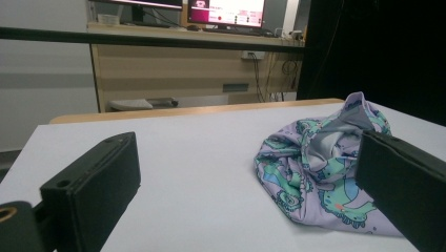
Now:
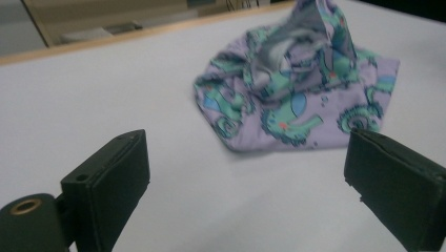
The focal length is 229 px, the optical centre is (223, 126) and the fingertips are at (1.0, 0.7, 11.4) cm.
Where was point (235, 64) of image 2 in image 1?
[287, 146]
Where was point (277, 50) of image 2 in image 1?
[329, 140]
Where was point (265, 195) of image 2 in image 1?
out of view
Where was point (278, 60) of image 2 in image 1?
[330, 148]
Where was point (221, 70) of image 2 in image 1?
[276, 150]
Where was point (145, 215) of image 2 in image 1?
out of view
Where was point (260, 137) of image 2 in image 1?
[322, 214]
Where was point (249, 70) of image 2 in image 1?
[304, 153]
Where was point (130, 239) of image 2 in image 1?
out of view
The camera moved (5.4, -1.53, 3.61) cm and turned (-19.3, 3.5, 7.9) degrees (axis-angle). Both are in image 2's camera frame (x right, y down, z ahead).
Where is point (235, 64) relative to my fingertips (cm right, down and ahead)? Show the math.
In image 1: (287, 146)
Lens distortion: small
Without the rotation = (287, 146) rotated by (19.3, -3.5, -7.9) degrees = (271, 60)
Parallax in x = 271 - 235 = 36 px
Pixels from centre = 271 - 223 = 48 px
Depth = (focal length * move right - pixels from centre * move ahead) / parallax = (229 * 5.4 - 48 * 3.61) / 36 = (1236.6 - 173.28) / 36 = 1063.32 / 36 = 29.5 cm
Right of the camera = (x - centre x) * depth / focal length = (235 - 223) * 29.5 / 229 = 1.5 cm
Down from the camera = (y - centre y) * depth / focal length = (64 - 126) * 29.5 / 229 = -8.0 cm
Offset = (right, down, depth) - fingertips = (1.5, -8.0, 29.5) - (1.0, 0.7, 11.4) = (0.5, -8.7, 18.1) cm
Between the fingers? no
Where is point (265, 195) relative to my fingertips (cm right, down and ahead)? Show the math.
In image 1: out of view, so can't triangulate
Depth by eye: about 17.0 cm
Right of the camera = (x - centre x) * depth / focal length = (265 - 223) * 17.0 / 229 = 3.1 cm
Down from the camera = (y - centre y) * depth / focal length = (195 - 126) * 17.0 / 229 = 5.1 cm
Offset = (right, down, depth) - fingertips = (3.1, 5.1, 17.0) - (1.0, 0.7, 11.4) = (2.1, 4.4, 5.6) cm
Between the fingers? no
